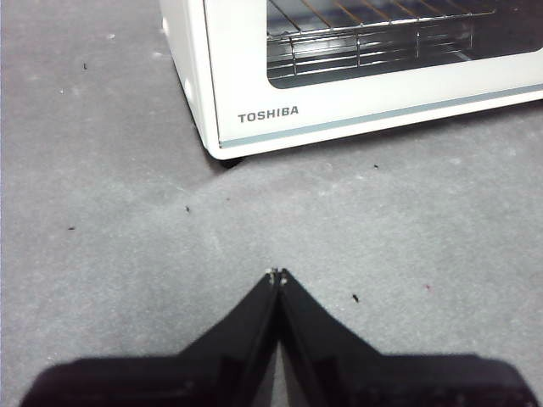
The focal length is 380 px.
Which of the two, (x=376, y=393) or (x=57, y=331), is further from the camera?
(x=57, y=331)

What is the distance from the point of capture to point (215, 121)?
0.24 m

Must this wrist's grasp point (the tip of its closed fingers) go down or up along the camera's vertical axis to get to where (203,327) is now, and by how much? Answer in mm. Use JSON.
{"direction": "down", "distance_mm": 38}

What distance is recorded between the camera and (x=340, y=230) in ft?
0.82

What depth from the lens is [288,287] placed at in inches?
4.45

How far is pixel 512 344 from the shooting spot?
0.20m

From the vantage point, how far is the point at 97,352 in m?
0.19

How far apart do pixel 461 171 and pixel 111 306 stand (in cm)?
25.8

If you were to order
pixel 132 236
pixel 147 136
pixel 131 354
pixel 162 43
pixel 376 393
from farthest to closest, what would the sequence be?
1. pixel 162 43
2. pixel 147 136
3. pixel 132 236
4. pixel 131 354
5. pixel 376 393

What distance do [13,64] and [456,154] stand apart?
45.4cm

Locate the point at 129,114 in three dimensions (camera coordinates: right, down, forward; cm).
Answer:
(-13.3, -8.0, 34.5)

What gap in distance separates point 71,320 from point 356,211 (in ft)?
0.59

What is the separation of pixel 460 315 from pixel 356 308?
0.06 metres

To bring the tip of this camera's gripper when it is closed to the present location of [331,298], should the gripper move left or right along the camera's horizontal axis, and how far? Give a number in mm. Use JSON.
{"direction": "right", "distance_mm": 29}

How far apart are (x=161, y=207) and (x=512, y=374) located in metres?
0.24

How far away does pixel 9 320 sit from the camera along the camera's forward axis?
202 mm

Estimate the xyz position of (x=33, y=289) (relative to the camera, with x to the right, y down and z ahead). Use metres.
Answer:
(-0.136, 0.048, 0.215)

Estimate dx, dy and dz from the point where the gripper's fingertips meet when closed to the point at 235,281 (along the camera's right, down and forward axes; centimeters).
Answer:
(-2.5, 1.8, 8.8)

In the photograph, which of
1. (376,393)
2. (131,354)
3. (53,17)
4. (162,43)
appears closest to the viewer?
(376,393)

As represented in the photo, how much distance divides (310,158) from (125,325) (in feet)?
0.58

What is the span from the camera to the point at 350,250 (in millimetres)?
238

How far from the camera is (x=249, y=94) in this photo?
0.23 m

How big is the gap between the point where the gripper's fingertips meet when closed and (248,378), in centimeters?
5.8

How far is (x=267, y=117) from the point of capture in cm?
25.1

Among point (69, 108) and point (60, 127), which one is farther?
point (69, 108)

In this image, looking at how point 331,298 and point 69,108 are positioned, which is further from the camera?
point 69,108

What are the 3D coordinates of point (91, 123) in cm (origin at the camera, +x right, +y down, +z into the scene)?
(-16.1, -7.0, 33.4)
